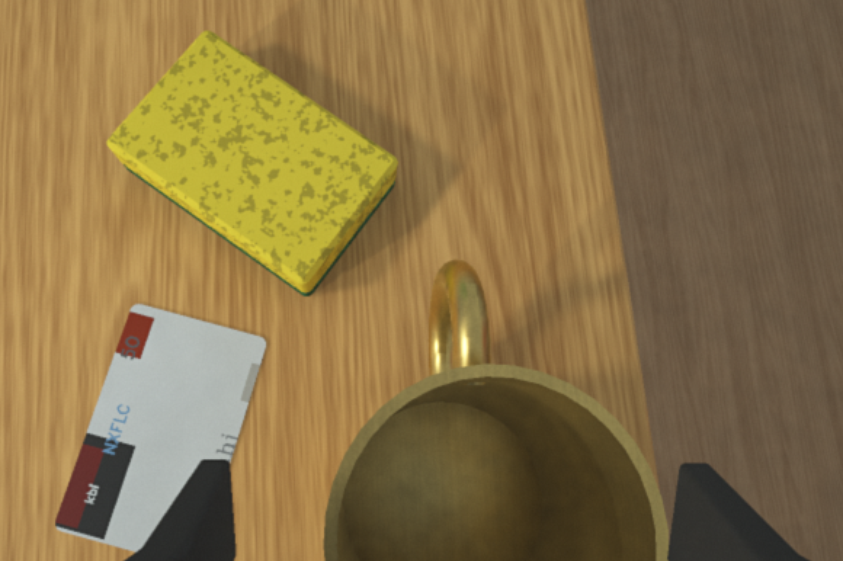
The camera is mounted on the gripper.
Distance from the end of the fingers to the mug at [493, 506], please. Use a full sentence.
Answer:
The gap between the jaw tips and the mug at [493, 506] is about 0.124 metres.
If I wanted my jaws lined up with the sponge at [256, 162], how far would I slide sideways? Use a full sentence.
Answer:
In the left-right direction, the sponge at [256, 162] is displaced from the claw by 0.063 metres left.
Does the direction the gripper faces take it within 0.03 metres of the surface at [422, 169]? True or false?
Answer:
False.
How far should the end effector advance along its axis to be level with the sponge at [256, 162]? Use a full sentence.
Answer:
Along where the gripper points, the separation between its tips and the sponge at [256, 162] is 0.139 metres.
